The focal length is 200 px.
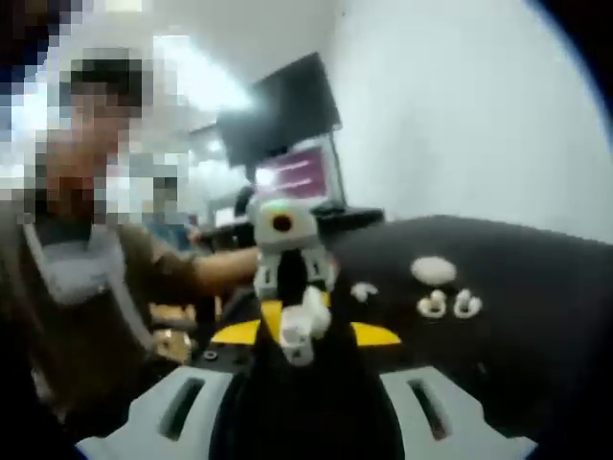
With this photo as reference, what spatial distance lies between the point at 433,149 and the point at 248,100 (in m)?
0.847

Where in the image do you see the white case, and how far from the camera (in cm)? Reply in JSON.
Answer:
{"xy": [305, 320], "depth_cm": 13.7}

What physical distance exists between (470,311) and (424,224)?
1.667ft

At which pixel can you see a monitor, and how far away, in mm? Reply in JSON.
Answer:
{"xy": [283, 120], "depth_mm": 744}

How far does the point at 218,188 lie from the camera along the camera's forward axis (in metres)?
2.438

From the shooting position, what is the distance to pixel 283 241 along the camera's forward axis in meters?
0.236

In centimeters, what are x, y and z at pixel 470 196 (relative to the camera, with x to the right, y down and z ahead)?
(55.0, -11.3, 51.8)

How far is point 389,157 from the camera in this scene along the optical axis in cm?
103.7

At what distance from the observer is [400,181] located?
3.241 feet

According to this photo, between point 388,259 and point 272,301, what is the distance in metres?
0.231

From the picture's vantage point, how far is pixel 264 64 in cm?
151.8

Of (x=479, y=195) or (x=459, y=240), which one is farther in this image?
(x=479, y=195)

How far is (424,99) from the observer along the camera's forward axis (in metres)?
0.574

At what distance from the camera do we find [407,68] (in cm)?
57.5

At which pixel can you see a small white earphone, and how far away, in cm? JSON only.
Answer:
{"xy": [297, 356], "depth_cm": 12.0}

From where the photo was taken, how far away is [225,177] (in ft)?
7.993

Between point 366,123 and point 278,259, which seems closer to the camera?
point 278,259

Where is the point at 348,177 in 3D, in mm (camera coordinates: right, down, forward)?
(380, -499, 1853)

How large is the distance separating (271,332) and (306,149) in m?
0.769

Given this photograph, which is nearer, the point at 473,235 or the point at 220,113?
the point at 473,235
